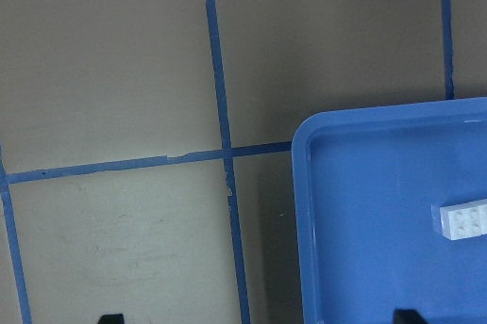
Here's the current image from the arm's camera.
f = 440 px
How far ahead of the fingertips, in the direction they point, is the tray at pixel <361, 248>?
315 millimetres
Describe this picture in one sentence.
A blue tray with a small white block-like object in it sits on a pale surface marked with a grid of blue lines, with two dark gripper tips just showing at the bottom edge.
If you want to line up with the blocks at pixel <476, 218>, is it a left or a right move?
right
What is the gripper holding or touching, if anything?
Nothing
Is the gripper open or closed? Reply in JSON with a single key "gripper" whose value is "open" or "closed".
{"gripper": "open"}
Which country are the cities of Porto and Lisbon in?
Portugal
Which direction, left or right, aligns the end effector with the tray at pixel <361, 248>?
right
